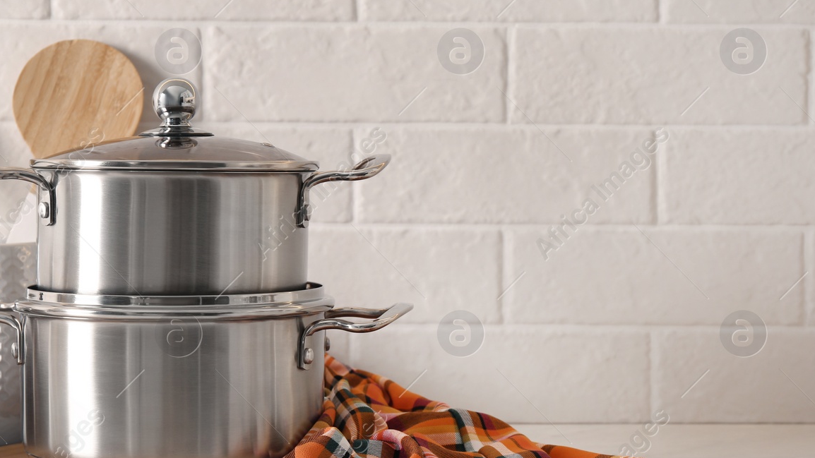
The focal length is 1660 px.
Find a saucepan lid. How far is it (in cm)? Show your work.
Pixel: (179, 146)
Edges: (34, 160), (317, 164)
Size in the image = sqrt((317 - 34)**2 + (164 - 160)**2) = 283 px
Real size ~ 19.0 cm
Depth = focal length * real size / size in the image = 1660 * 19.0 / 283 = 111.4 cm
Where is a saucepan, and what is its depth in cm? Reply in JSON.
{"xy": [170, 379], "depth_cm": 109.6}
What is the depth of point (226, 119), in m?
1.400
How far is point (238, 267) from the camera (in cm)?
111.5
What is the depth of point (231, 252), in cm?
111.2
